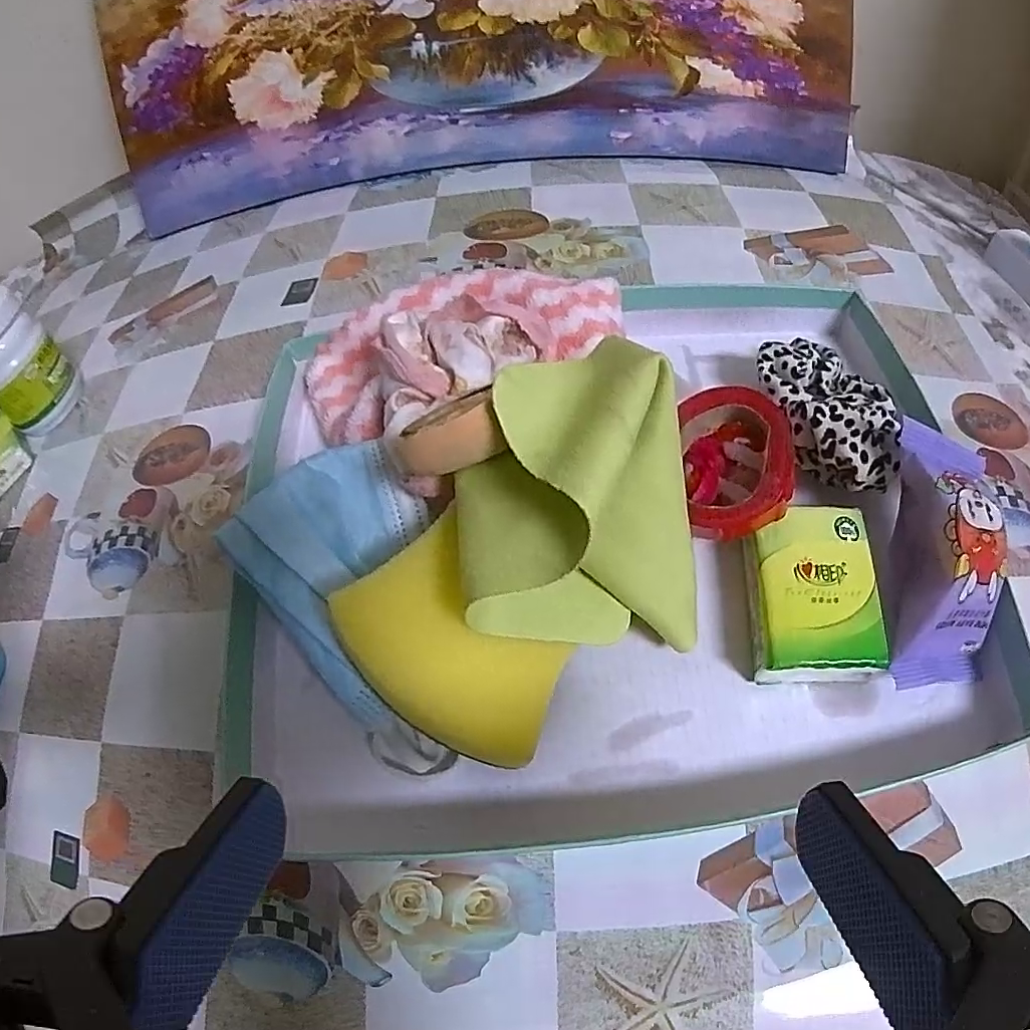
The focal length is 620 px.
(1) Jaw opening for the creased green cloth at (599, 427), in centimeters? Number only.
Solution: 6.4
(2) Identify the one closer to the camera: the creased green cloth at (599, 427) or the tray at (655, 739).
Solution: creased green cloth
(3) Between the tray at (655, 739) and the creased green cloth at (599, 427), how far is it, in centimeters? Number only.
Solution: 11.0
